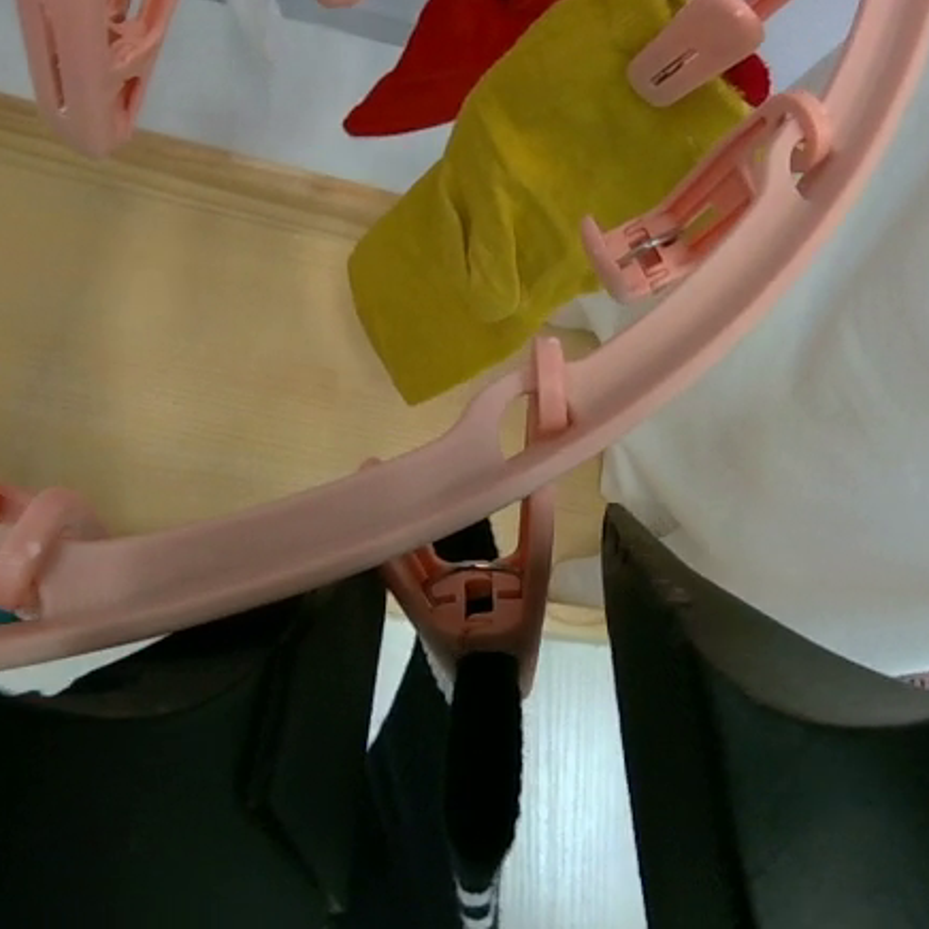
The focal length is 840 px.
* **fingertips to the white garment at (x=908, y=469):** 237 mm
